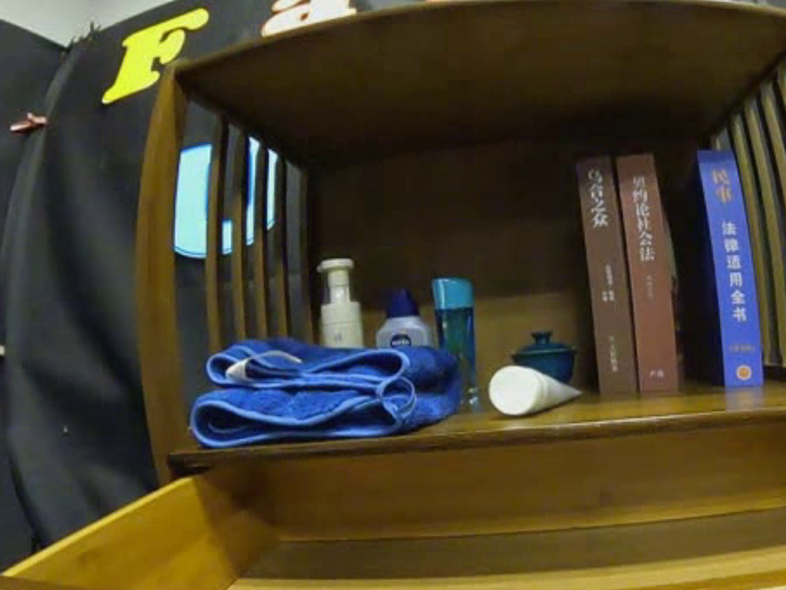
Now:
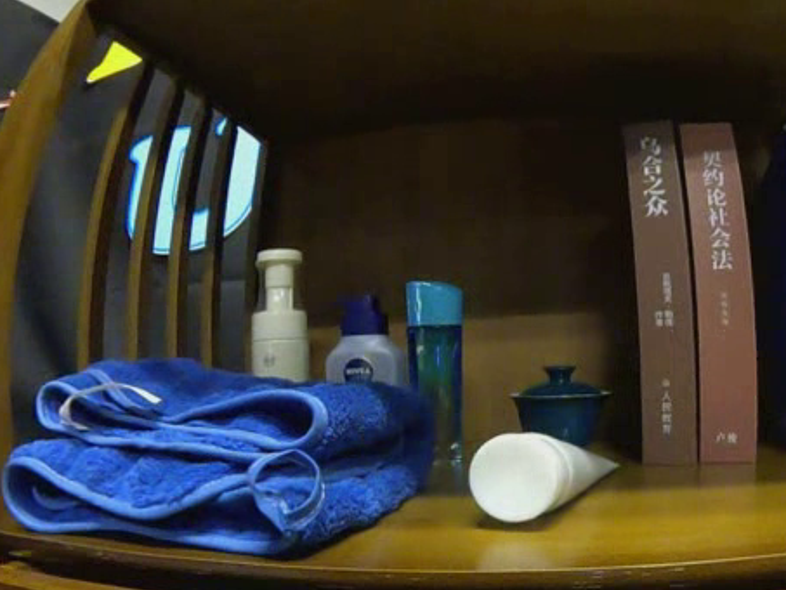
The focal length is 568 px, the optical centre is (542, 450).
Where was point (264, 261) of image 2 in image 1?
[326, 267]
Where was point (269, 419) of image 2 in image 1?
[372, 366]
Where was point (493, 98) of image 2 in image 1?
[480, 132]
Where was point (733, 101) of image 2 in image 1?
[665, 123]
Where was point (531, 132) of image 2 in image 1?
[511, 155]
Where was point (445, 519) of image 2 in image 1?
[477, 419]
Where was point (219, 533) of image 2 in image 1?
[352, 428]
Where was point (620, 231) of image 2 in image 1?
[576, 236]
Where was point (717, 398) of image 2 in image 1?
[648, 347]
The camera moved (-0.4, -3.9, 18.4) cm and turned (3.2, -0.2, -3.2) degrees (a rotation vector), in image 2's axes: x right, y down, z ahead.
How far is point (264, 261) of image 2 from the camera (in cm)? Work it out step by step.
Match in image 1: (326, 267)
Lens distortion: too large to triangulate
Depth by eye ≈ 37.6 cm
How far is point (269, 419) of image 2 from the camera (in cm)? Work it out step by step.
Match in image 1: (372, 366)
Lens distortion: too large to triangulate
Depth by eye ≈ 21.6 cm
